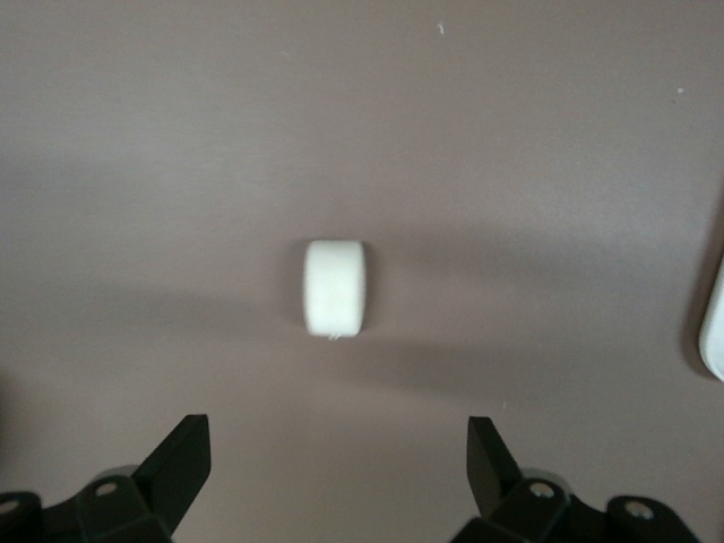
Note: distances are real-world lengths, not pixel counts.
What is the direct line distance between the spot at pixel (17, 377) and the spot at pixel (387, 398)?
0.265 metres
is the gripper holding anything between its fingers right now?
no, its fingers are open and empty.
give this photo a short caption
small white object on a plain greyish surface
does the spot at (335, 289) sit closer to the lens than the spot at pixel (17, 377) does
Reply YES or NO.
YES
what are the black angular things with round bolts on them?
they look like the fingers of the gripper.
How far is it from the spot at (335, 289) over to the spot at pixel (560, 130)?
0.184 metres
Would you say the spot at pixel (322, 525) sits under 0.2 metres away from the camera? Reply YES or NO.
NO
